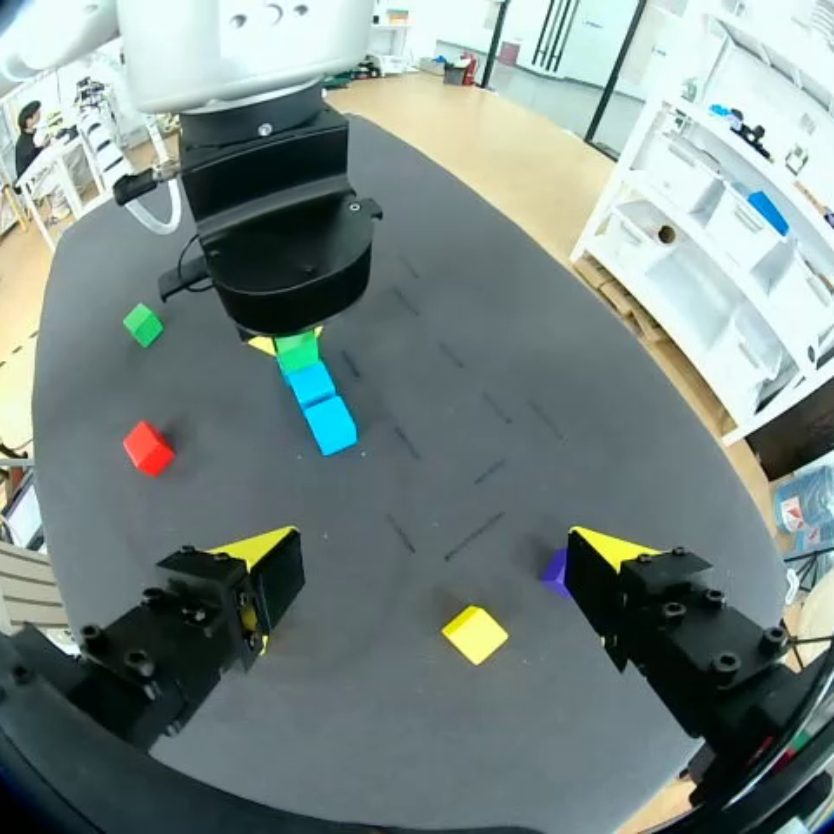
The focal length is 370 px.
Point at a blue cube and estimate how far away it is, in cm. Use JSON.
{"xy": [329, 417], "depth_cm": 25.9}
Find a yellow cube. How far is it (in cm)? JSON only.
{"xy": [473, 633], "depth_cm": 20.5}
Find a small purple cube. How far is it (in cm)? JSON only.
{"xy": [553, 577], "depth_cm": 24.1}
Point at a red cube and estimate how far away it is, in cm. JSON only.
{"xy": [148, 450], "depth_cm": 21.7}
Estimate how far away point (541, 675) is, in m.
0.220
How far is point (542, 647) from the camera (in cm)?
23.1
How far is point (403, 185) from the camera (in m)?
0.462
